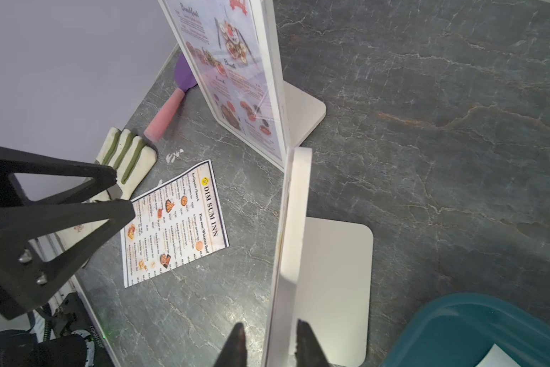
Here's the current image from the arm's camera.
- How much further along its pointing direction must the tool tip go to reach the level of the SPECIAL MENU sheet seen at (173, 232)?
1) 0.469 metres 2) 1.521 metres 3) 0.845 metres 4) 0.261 metres
- 4
- Is the white menu holder seen at (322, 251) less than 0.09 metres from where the fingers end?
1) Yes 2) No
- 2
- Lateral offset, tool tip to the SPECIAL MENU sheet seen at (173, 232)?
1) 0.157 metres to the left 2) 0.157 metres to the right
- 1
